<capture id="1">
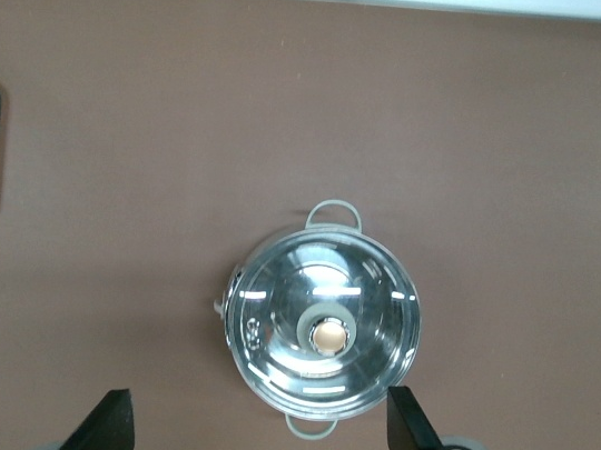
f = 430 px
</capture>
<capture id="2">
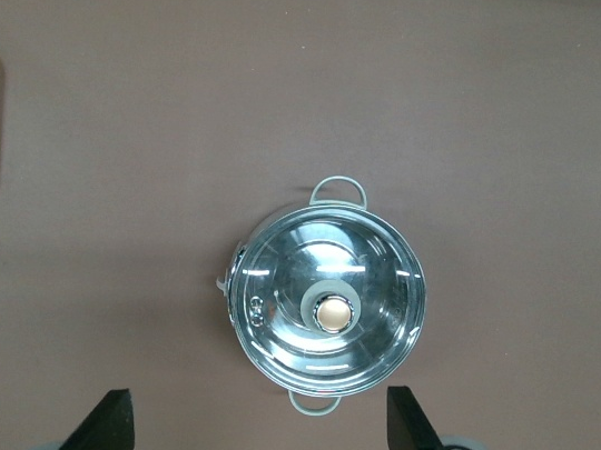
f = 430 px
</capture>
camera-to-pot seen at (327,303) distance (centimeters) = 47.6
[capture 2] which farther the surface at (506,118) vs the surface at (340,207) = surface at (506,118)
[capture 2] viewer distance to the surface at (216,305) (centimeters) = 64.9
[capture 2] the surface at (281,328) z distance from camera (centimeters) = 59.8
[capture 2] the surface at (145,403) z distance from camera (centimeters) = 64.9
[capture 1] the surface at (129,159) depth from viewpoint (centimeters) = 64.3
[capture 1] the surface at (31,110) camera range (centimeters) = 63.4
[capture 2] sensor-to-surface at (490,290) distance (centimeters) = 66.9
